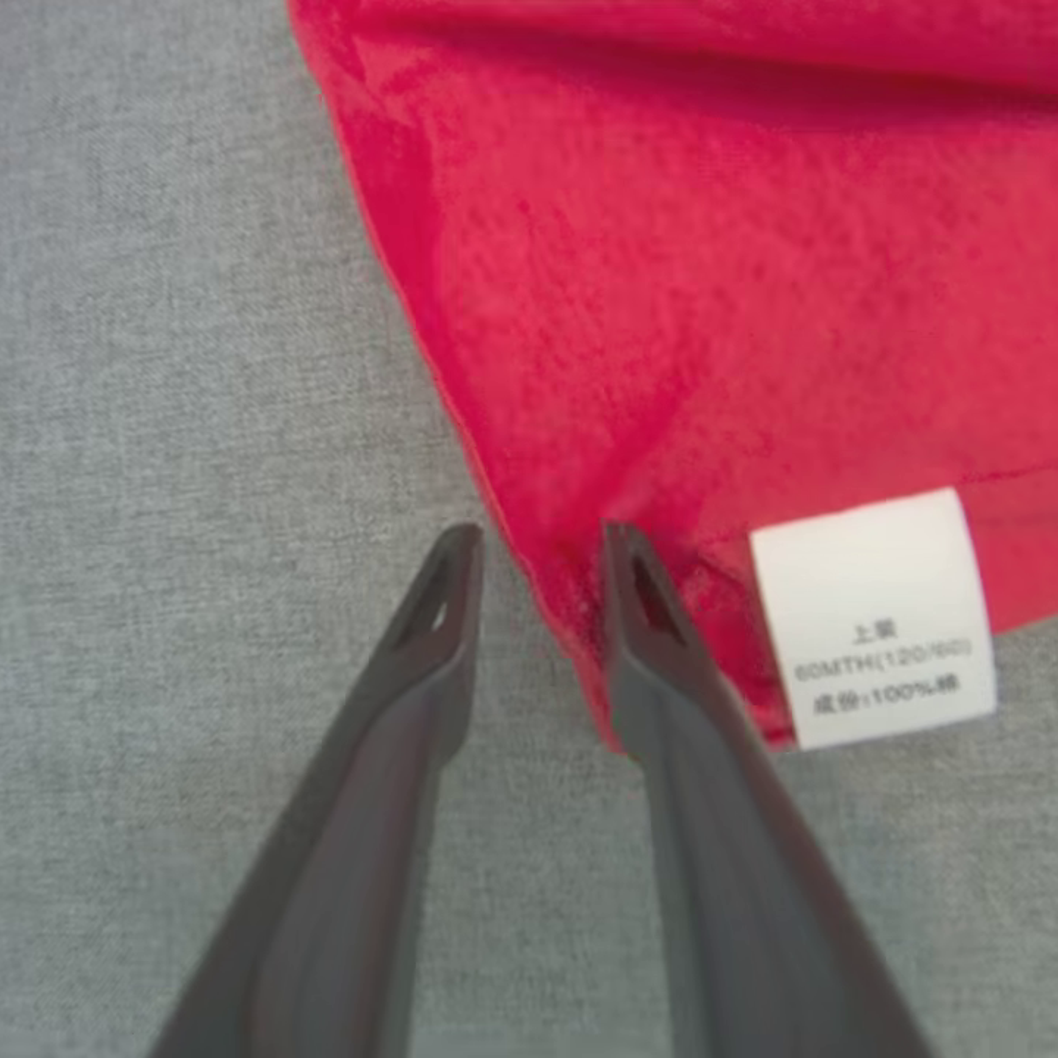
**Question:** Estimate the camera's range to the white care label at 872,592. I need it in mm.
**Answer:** About 92 millimeters

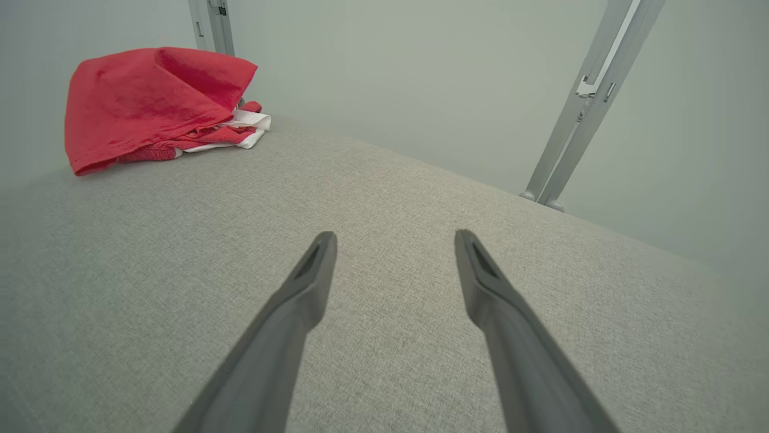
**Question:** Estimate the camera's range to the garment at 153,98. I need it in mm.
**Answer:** About 376 millimeters

